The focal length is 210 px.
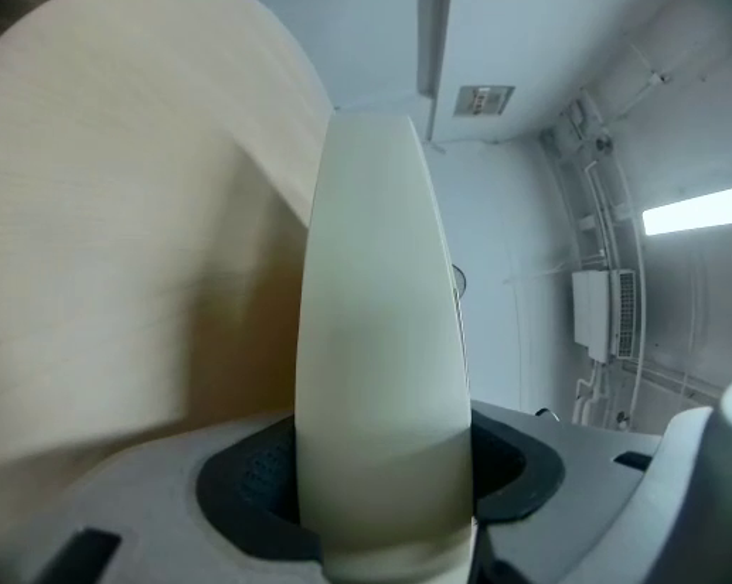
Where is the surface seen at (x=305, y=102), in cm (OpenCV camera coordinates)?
(-10.6, -32.5, 29.1)

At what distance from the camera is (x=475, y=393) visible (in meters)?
2.32

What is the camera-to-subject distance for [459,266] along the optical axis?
2.26 metres

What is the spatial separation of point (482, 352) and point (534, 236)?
59.55 inches

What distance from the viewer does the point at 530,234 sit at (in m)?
2.07

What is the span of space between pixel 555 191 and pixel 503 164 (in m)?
0.75

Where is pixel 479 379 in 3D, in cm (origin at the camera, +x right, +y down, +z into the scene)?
(137.7, 107.1, 230.3)

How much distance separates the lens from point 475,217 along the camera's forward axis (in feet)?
7.16

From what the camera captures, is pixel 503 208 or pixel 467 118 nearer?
pixel 467 118

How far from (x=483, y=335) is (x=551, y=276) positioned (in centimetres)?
111.3

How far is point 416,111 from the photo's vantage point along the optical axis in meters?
1.68

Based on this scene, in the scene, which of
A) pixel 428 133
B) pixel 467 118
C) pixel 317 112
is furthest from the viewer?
pixel 428 133

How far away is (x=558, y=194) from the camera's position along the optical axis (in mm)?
1942

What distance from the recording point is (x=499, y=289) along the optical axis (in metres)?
2.19

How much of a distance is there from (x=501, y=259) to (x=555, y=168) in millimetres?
1424

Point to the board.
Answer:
(377, 301)

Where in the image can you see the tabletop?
(101, 218)

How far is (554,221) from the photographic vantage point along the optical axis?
6.527ft

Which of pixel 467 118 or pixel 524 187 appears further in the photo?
pixel 524 187
